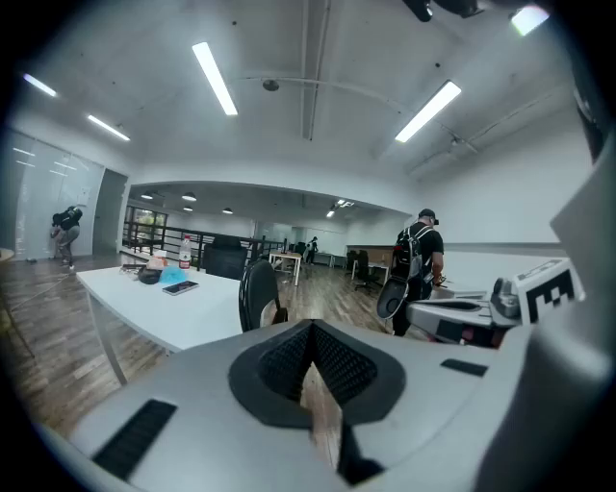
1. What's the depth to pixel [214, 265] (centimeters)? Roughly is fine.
Roughly 151 cm.
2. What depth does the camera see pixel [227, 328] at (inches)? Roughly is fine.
The camera is 15 in from pixel [227, 328].
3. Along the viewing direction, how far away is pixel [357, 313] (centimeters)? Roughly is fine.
The depth is 237 cm.
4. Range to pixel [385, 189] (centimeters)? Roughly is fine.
Pixel [385, 189] sits about 307 cm away.
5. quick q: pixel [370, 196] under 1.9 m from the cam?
no
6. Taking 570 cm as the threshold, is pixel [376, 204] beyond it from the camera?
no
